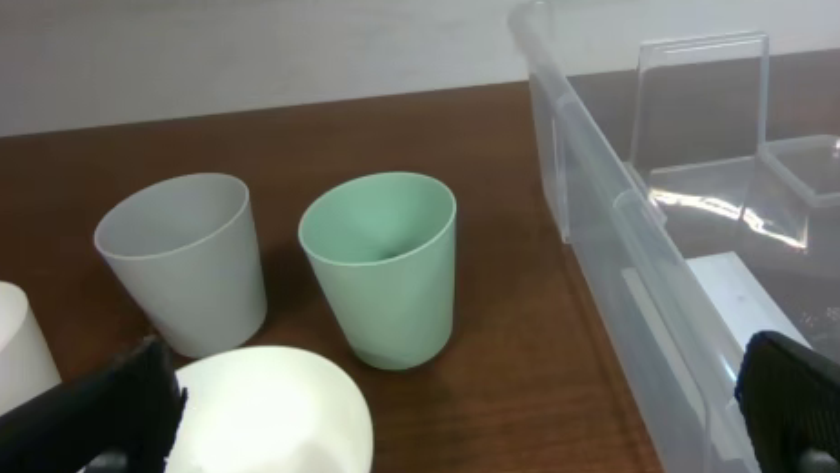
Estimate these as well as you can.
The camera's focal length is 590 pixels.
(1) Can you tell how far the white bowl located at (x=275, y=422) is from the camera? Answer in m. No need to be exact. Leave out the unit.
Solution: 0.27
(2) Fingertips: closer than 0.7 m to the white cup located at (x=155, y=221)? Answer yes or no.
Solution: Yes.
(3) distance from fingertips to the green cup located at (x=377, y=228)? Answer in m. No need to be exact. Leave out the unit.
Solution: 0.25
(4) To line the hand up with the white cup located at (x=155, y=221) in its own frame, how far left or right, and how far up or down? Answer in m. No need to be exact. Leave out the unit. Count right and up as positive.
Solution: -0.18, -0.11
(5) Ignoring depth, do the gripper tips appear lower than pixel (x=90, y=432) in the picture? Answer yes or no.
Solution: No.
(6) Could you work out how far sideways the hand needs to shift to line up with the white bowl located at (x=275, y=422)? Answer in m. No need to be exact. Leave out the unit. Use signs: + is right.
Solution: -0.09
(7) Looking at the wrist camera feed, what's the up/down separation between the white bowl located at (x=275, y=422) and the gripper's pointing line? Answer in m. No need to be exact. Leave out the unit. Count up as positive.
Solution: -0.16
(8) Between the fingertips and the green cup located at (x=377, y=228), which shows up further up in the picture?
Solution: The green cup located at (x=377, y=228).
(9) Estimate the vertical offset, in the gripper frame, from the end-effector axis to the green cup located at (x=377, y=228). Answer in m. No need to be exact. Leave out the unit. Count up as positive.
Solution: -0.11
